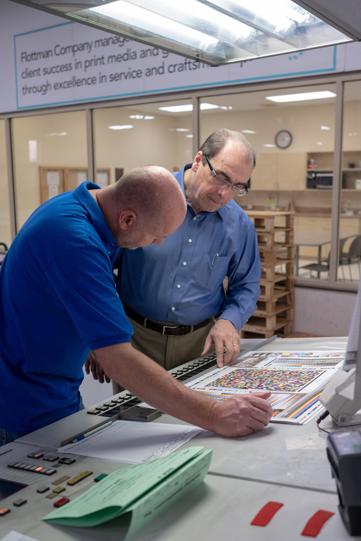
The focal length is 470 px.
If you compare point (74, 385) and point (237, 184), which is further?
point (237, 184)

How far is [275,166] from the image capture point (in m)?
5.84

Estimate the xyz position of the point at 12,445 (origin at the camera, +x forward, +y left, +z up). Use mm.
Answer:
(1219, 433, -452)

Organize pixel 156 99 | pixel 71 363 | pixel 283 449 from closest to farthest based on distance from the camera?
pixel 283 449 → pixel 71 363 → pixel 156 99

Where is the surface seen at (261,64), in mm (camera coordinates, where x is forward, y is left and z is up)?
(4555, -784, 1983)

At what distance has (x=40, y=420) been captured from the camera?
4.56 ft

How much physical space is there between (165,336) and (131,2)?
1.27 metres

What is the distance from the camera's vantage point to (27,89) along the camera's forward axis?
6.46 metres

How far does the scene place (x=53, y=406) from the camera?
1399 millimetres

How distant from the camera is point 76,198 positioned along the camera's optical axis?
1347 millimetres

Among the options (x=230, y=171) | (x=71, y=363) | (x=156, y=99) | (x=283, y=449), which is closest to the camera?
(x=283, y=449)

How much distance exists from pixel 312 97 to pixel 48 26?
3553 millimetres

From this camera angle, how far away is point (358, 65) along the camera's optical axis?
409 centimetres

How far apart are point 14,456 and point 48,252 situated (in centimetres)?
51

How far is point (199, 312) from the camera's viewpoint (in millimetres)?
2082

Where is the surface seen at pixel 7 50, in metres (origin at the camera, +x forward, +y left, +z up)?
(6.52, 2.38, 3.04)

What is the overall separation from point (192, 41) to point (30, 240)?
34.2 inches

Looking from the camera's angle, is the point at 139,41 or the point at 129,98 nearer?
the point at 139,41

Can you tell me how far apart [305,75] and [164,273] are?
318 centimetres

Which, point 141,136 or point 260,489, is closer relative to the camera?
point 260,489

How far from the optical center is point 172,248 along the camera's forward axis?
2055 millimetres

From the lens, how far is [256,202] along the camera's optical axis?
5844 millimetres

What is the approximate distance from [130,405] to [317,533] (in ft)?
2.49
